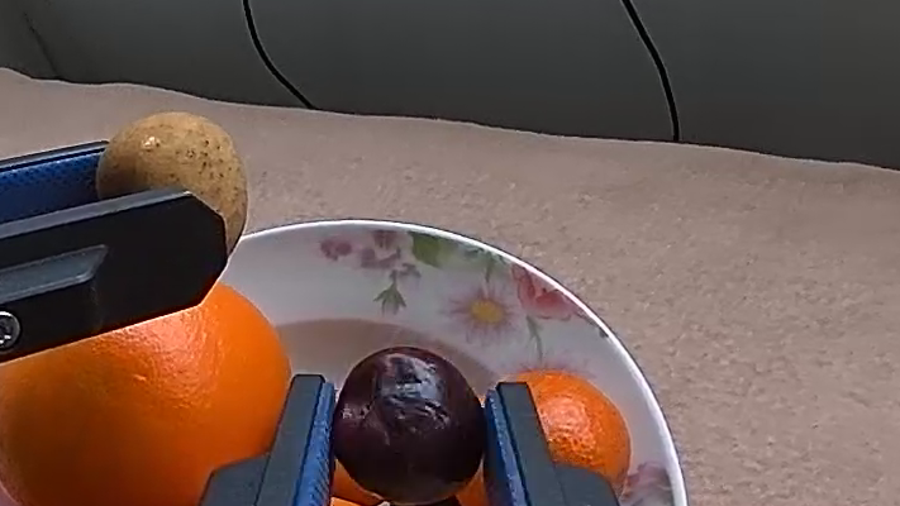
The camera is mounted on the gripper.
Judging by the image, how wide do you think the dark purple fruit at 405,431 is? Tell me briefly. It measures about 22 mm.
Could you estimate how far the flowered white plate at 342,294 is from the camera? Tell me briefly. Depth: 217 mm.
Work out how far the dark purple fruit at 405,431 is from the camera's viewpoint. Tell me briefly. Depth: 109 mm.
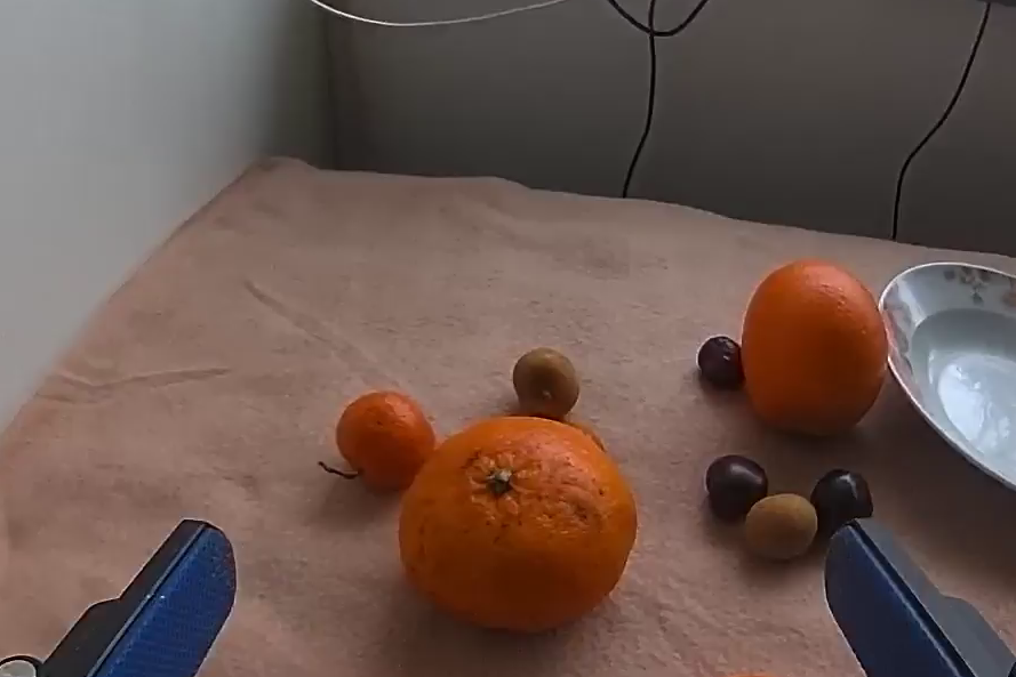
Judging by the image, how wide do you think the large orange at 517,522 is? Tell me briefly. It measures about 72 mm.
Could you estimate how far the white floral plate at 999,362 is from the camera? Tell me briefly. Depth: 324 mm.
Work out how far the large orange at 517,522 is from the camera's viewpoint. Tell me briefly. Depth: 192 mm.
